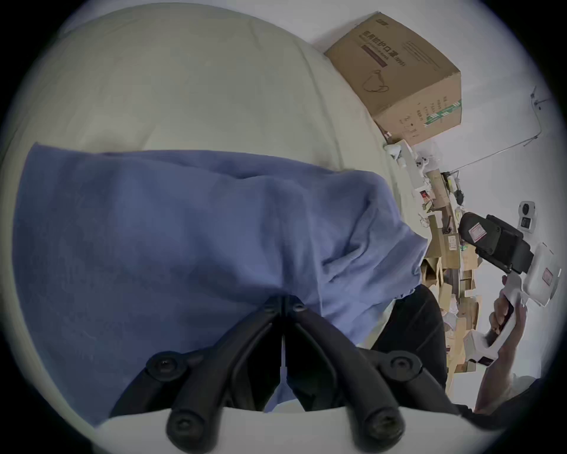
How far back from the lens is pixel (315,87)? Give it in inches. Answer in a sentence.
From the viewpoint of this photo, pixel (315,87) is 10.8 inches away.
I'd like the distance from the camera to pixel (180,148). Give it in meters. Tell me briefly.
Pixel (180,148) is at a depth of 0.100 meters.
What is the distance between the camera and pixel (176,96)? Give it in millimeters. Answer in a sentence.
Seen from the camera, pixel (176,96) lies at a depth of 103 millimeters.
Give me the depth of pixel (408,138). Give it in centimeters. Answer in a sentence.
From the viewpoint of this photo, pixel (408,138) is 69.3 centimeters away.
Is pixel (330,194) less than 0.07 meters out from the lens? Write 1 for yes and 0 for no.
0
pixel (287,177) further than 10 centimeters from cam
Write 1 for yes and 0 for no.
1
